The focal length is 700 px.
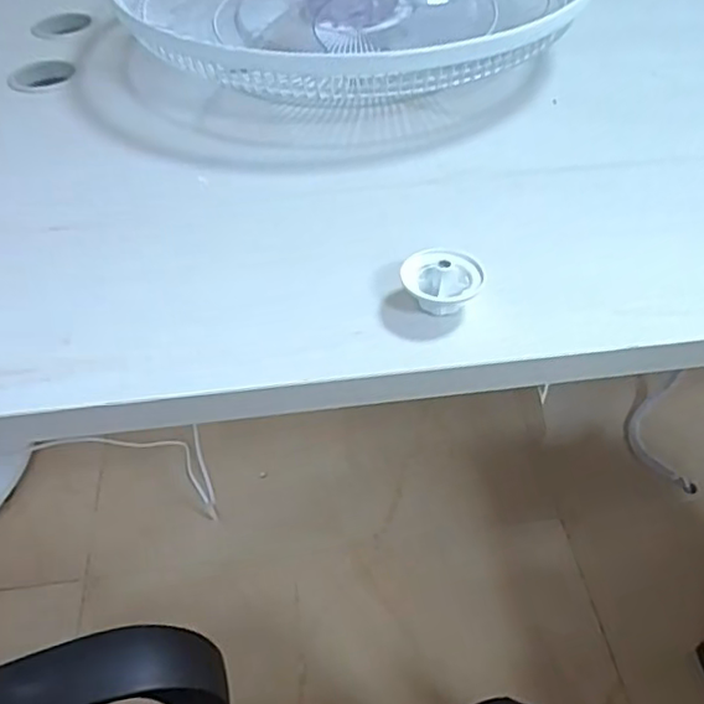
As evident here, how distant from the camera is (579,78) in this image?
25.39 inches

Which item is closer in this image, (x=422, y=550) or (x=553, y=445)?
(x=422, y=550)

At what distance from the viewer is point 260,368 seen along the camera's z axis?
0.413 m

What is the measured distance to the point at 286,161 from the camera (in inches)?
22.78

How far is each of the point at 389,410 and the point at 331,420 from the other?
0.110 m

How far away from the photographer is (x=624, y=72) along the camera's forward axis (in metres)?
0.645

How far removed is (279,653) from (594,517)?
1.851 feet

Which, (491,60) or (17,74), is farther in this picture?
(17,74)

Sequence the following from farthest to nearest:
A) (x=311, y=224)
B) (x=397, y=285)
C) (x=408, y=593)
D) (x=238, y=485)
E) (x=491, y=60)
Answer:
(x=238, y=485) > (x=408, y=593) > (x=491, y=60) > (x=311, y=224) > (x=397, y=285)

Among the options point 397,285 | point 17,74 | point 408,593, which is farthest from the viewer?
point 408,593

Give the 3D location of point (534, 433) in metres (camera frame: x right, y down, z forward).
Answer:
(0.344, 0.154, 1.299)

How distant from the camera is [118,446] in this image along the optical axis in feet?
4.176

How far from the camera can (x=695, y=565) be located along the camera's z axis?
1044 mm

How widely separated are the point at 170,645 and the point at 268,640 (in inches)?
23.99

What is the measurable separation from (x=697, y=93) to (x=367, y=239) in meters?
0.354

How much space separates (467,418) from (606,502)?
0.292 metres

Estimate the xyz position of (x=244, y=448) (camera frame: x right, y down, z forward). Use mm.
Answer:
(-202, 184, 1324)

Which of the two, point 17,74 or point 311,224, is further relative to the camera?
point 17,74

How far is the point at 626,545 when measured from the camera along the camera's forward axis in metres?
1.094

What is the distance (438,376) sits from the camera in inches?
16.22

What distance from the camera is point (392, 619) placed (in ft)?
3.548

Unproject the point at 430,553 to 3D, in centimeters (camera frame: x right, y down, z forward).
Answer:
(13.0, 33.4, 113.3)

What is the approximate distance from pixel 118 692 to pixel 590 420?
103.1cm
